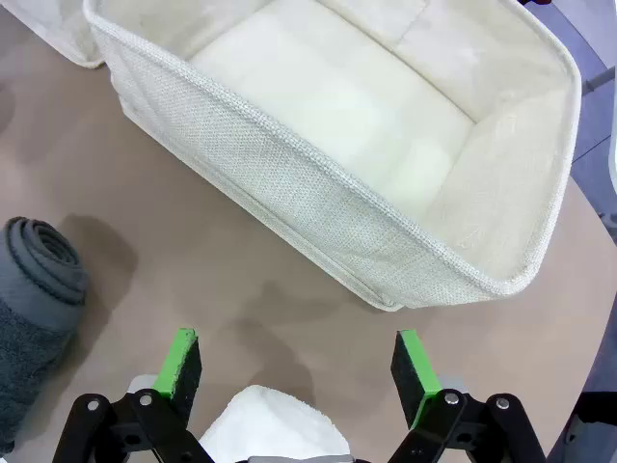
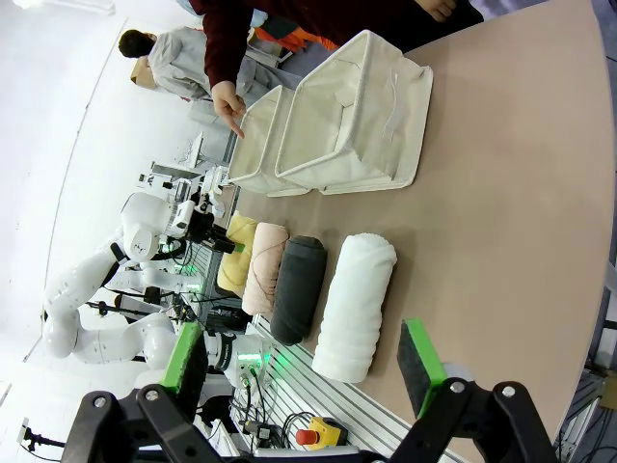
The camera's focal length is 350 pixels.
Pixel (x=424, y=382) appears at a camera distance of 4.1 inches.
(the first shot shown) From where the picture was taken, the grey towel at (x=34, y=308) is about 5.8 inches away.
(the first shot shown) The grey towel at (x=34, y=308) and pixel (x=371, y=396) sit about 9.4 inches from each other.
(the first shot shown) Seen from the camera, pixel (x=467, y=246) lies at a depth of 7.7 inches.
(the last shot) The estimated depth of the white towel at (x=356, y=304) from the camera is 18.5 inches.
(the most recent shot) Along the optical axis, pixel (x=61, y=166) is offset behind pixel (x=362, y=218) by 135.3 inches.
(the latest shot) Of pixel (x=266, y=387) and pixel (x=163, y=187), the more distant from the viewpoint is pixel (x=163, y=187).
